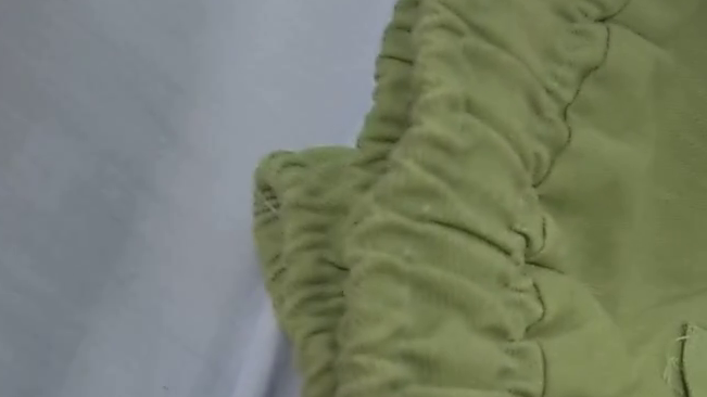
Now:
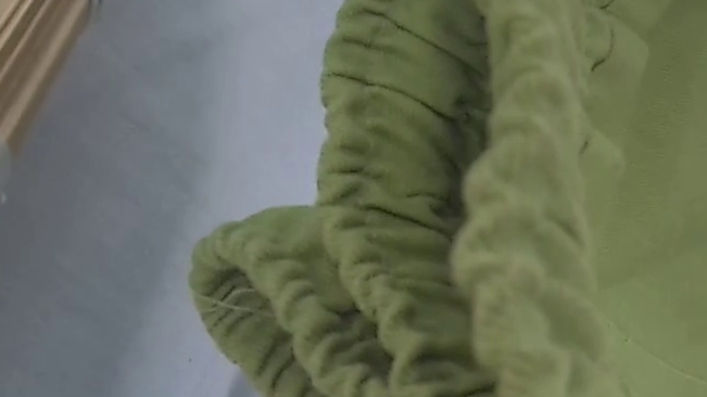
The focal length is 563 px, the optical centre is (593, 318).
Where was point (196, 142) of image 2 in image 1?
[179, 69]
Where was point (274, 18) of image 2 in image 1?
out of view
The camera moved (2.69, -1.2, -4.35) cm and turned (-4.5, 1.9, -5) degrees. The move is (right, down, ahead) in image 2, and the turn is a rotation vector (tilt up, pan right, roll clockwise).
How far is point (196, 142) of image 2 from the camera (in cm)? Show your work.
In image 1: (179, 69)
Lens distortion: too large to triangulate
Depth by eye ≈ 11.5 cm
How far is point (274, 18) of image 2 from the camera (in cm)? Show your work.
In image 1: out of view, so can't triangulate
Depth by eye ≈ 13.4 cm
